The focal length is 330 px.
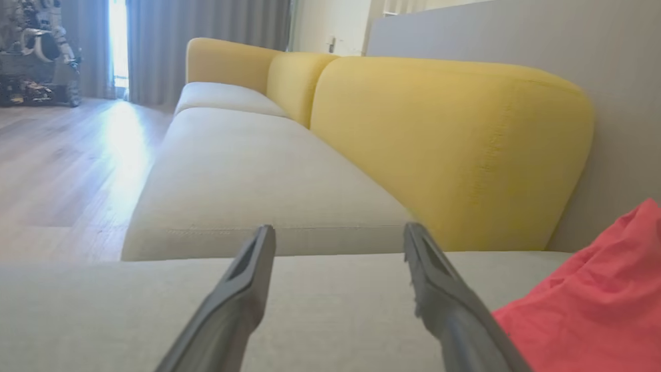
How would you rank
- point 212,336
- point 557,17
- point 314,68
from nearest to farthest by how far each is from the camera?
point 212,336
point 557,17
point 314,68

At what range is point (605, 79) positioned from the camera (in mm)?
693

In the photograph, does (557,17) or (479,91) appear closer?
(479,91)

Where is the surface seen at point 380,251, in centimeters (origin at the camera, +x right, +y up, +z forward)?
(9.8, -12.9, 63.3)

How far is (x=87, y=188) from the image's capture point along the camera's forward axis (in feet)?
4.38

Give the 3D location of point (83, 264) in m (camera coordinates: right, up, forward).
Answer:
(-0.270, -0.086, 0.350)

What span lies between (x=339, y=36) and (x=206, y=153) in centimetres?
167.0

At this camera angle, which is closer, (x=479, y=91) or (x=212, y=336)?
(x=212, y=336)

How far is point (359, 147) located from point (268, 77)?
1.87 meters

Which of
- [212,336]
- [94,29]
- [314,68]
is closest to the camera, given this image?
[212,336]

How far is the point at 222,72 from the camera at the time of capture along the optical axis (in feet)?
8.76

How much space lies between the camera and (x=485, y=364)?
0.193 feet

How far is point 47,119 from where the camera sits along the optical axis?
2.17 metres

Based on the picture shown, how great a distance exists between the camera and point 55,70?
8.486ft

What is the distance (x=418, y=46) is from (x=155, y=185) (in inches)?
46.22

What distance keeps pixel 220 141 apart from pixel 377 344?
0.76 m

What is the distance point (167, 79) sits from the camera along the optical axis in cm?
328.3

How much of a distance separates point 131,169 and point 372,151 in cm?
124.5

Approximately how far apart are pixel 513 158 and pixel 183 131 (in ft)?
2.90

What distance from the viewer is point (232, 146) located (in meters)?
0.88

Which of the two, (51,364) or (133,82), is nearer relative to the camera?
(51,364)

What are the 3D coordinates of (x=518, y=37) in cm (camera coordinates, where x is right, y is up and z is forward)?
(52.9, 41.7, 91.8)

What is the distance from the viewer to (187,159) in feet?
2.46
